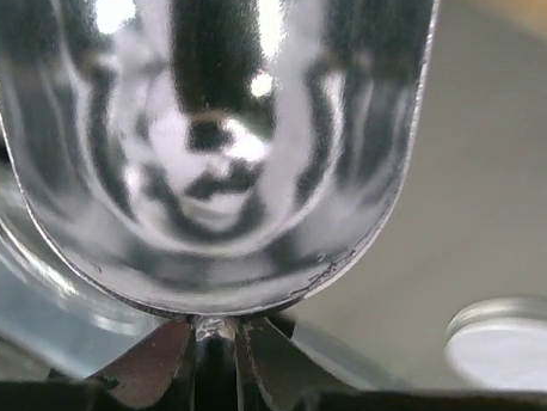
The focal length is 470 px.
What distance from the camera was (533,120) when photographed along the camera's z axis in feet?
0.57

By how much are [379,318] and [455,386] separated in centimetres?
8.9

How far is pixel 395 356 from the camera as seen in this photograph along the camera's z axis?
0.34 m

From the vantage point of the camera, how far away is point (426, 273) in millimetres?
258

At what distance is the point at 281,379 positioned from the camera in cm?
7.3

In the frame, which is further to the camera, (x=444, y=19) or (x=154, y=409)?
(x=444, y=19)

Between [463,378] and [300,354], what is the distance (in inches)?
11.26

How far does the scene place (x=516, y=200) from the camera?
203mm

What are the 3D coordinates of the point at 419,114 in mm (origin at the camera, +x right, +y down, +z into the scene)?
(56, -35, 187)

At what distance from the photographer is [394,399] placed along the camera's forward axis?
1.32 inches

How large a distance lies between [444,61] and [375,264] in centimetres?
12.9

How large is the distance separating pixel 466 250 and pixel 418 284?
0.04m

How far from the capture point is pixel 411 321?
0.30m

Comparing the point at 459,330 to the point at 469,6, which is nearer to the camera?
the point at 469,6

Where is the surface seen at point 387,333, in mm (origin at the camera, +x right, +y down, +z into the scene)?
(77, 87, 321)

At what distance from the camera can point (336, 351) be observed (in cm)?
38.0

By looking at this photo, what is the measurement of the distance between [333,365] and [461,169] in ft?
0.80

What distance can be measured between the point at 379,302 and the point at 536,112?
0.16m

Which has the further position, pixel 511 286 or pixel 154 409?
pixel 511 286

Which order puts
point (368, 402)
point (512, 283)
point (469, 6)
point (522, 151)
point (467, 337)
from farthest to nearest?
point (467, 337) > point (512, 283) > point (522, 151) > point (469, 6) > point (368, 402)

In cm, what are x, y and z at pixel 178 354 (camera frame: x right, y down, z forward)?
(-1.8, 2.8, 8.4)

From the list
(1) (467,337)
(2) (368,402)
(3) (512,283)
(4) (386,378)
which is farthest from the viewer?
(4) (386,378)

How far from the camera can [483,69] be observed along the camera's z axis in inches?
6.58
